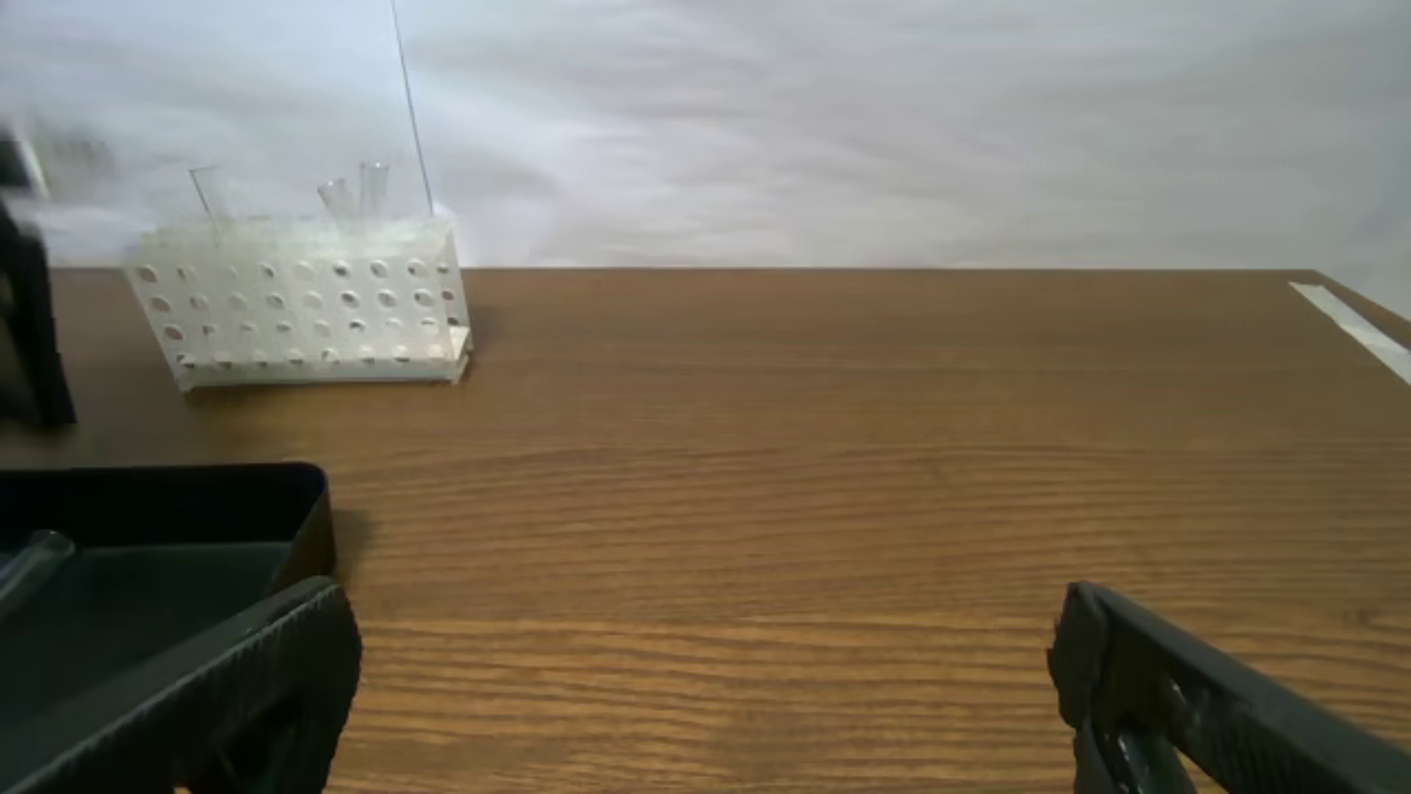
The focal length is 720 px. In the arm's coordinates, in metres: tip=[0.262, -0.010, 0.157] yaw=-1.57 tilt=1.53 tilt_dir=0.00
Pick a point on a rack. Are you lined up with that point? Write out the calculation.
Rack: at (298, 298)
Going straight down, the gripper lands: below the picture
Error right in the picture ≈ -0.250 m
Error up in the picture ≈ 0.330 m
Picture right, in the arm's axes = (cos(yaw), sin(yaw)) = (cos(-1.57), sin(-1.57)) = (0.001, -1.000)
Picture up, in the arm's axes = (-sin(yaw), cos(yaw)) = (1.000, 0.001)
Move = error right * picture right + error up * picture up = -0.250 * (0.001, -1.000) + 0.330 * (1.000, 0.001) = (0.330, 0.250) m
New position = tip + move = (0.262, -0.010) + (0.330, 0.250) = (0.592, 0.240) m
Length of the move = sqrt(0.330^2 + 0.250^2) = 0.414 m
Lined up (within 0.02 m)? 0.414 >= 0.02, so no
